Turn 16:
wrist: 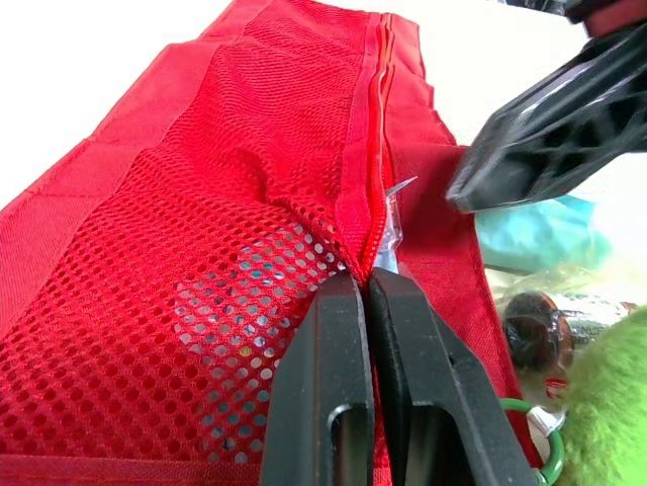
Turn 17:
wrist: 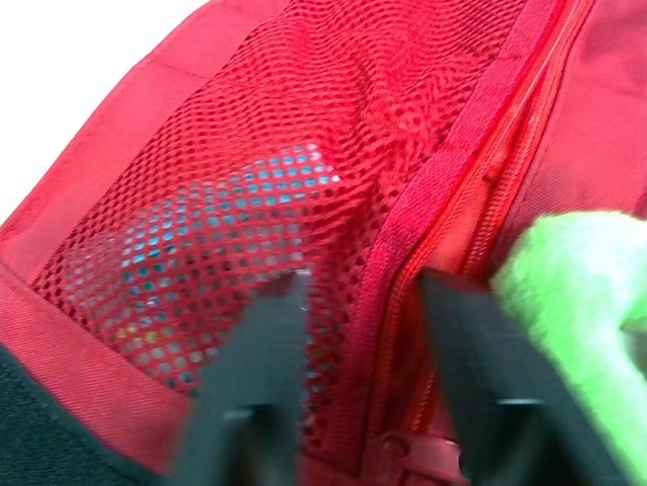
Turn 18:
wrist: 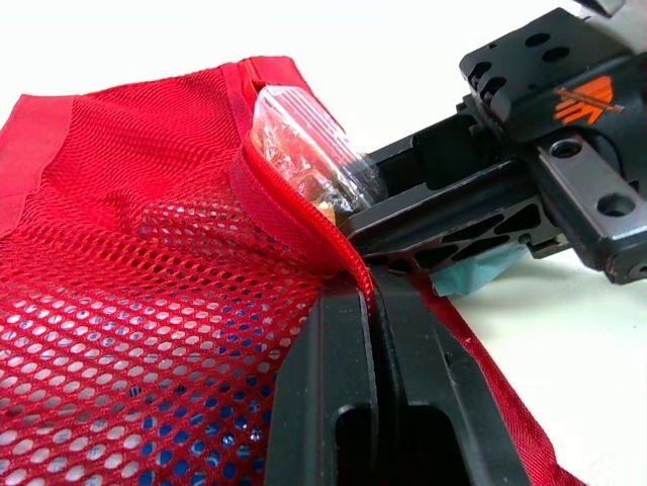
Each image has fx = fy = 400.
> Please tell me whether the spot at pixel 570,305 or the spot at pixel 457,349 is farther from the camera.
The spot at pixel 570,305
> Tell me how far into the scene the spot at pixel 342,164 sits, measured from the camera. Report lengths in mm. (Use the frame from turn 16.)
127 millimeters
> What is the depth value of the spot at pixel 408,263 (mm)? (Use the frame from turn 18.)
107 millimeters
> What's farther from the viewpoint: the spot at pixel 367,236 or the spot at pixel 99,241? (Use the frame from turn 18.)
The spot at pixel 99,241
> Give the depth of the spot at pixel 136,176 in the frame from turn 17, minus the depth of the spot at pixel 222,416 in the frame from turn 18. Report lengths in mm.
44 millimeters
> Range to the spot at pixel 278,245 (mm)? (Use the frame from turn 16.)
108 millimeters
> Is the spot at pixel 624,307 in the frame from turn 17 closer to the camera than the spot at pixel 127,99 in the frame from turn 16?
Yes
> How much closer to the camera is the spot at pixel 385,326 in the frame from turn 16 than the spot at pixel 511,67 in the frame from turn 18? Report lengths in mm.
32 millimeters
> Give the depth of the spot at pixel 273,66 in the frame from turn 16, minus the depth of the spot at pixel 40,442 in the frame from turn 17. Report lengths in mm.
84 millimeters
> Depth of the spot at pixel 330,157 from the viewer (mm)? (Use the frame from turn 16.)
132 millimeters
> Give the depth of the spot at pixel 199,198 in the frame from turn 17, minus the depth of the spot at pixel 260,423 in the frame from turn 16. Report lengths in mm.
32 millimeters
